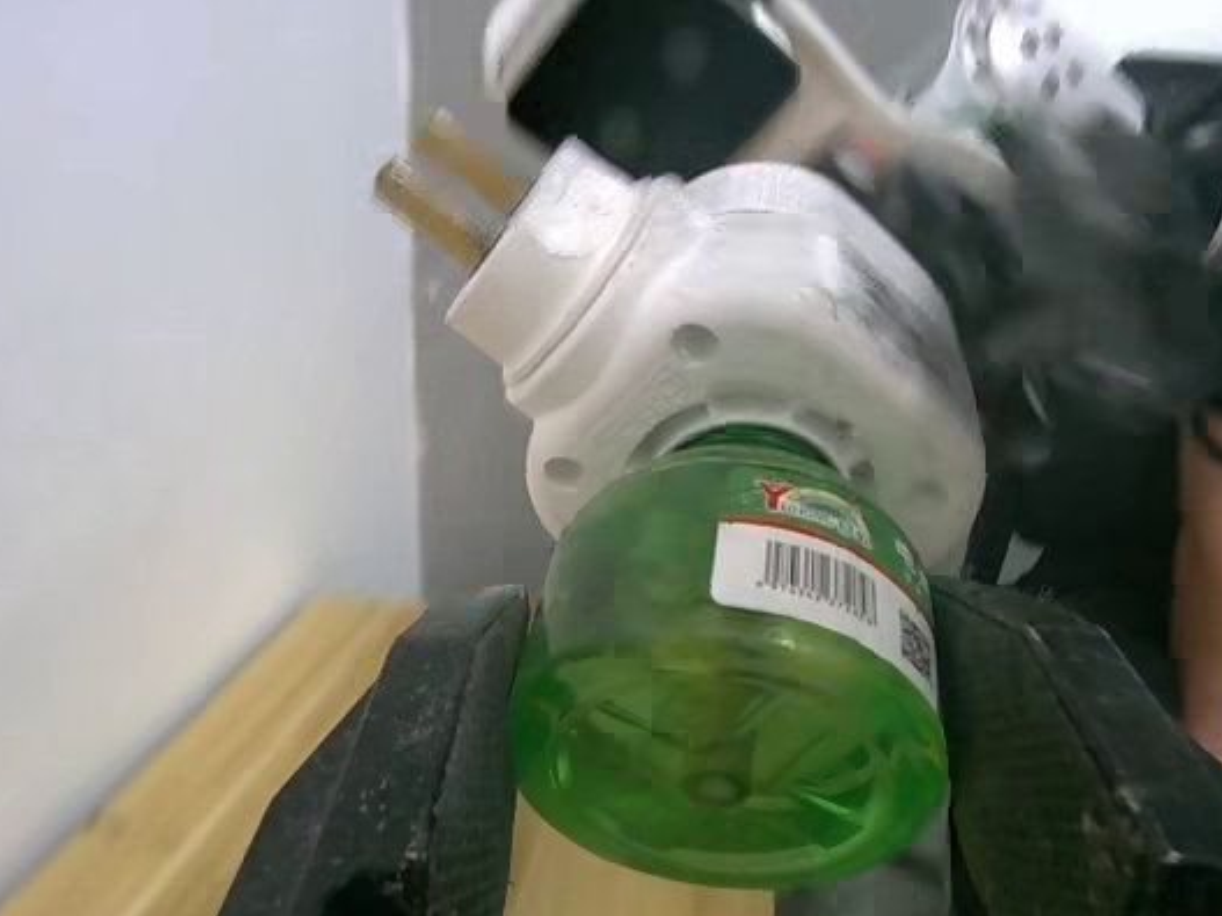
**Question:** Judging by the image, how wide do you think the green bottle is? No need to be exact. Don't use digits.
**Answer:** thirty-eight millimetres

